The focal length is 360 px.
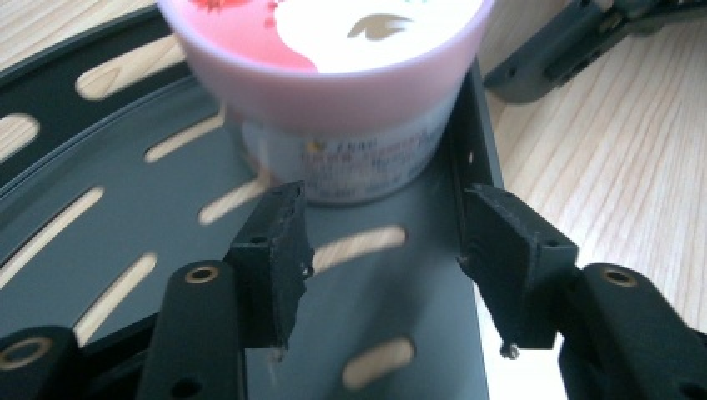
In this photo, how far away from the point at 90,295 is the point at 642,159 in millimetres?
227

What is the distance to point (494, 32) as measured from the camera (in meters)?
0.19

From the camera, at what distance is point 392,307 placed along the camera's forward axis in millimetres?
127

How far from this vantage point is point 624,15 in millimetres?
109

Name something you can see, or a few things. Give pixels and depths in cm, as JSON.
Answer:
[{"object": "dark grey slotted tray", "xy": [125, 250], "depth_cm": 13.5}]

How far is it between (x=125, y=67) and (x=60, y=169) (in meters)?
0.06

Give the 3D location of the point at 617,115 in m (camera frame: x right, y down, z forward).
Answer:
(0.122, -0.039, 0.166)

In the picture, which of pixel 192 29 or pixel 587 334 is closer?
pixel 587 334

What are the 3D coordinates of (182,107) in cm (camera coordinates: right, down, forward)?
(-7.7, -4.2, 16.2)

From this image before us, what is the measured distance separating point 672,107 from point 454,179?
11.6 centimetres

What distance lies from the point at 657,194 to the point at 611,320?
128 mm

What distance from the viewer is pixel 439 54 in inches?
3.45

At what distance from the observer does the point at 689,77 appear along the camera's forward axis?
0.18 meters

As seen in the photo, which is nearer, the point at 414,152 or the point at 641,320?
the point at 641,320

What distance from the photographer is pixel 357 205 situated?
144 millimetres

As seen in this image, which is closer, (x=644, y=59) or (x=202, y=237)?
(x=202, y=237)

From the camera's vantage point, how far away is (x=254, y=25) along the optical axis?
0.09 meters

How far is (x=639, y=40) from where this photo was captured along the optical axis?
18.8 centimetres
